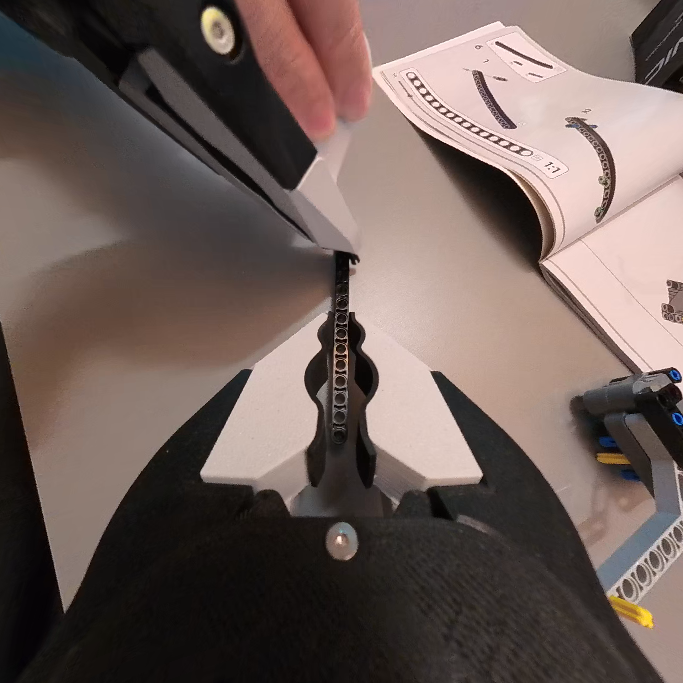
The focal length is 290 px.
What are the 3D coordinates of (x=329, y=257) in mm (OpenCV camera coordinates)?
(-7, -48, 166)

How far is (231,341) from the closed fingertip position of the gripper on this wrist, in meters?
0.059

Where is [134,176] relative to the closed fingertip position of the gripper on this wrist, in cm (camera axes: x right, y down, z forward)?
(-12.5, -8.6, 2.1)

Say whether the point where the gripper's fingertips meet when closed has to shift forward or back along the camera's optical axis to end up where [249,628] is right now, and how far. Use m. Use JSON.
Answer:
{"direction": "back", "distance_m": 0.112}

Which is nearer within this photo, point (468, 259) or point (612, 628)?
point (612, 628)

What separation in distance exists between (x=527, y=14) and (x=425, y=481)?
367mm

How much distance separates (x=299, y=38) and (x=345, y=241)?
0.065m

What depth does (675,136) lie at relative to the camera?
0.162 metres

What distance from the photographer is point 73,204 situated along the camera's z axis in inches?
6.53

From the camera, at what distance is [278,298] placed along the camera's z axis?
0.515 ft

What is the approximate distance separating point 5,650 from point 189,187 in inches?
8.97

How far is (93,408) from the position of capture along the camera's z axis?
5.39 inches

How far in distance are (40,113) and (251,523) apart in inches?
11.09

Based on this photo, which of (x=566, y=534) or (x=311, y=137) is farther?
(x=311, y=137)

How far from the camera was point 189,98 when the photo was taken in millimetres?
65

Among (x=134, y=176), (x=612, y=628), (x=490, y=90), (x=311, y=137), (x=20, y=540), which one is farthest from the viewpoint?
(x=490, y=90)

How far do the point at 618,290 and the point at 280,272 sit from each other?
0.637ft

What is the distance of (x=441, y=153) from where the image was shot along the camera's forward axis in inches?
7.49

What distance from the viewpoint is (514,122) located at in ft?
0.594

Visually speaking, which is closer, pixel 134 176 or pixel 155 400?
pixel 155 400

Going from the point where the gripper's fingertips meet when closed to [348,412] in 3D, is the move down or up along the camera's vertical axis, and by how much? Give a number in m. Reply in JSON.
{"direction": "down", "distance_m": 0.050}

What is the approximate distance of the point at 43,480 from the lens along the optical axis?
12.8 cm

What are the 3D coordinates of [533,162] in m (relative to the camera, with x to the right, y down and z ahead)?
(0.104, -0.097, 0.156)

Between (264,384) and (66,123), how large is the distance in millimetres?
232

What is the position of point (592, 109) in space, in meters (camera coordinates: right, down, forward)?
(0.155, -0.143, 0.177)

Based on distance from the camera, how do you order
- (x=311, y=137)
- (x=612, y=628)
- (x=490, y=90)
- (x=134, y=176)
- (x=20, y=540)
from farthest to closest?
(x=490, y=90) > (x=134, y=176) > (x=20, y=540) > (x=311, y=137) > (x=612, y=628)

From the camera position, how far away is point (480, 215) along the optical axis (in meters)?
0.178
